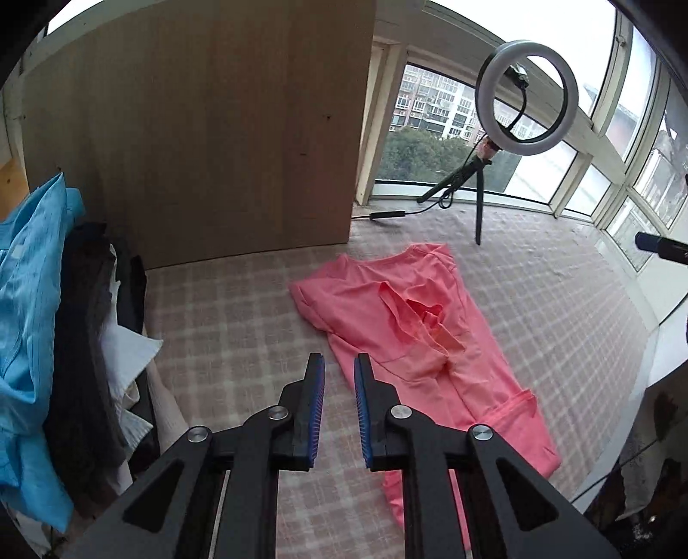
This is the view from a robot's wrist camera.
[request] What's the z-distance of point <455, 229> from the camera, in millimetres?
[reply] 535 mm from the camera.
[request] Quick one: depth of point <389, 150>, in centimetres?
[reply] Roughly 51.2 cm.
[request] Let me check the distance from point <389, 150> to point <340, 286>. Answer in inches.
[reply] Roughly 13.9 in.
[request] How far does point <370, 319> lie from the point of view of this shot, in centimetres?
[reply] The camera is 34.5 cm from point <370, 319>.
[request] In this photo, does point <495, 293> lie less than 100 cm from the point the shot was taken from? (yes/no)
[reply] yes
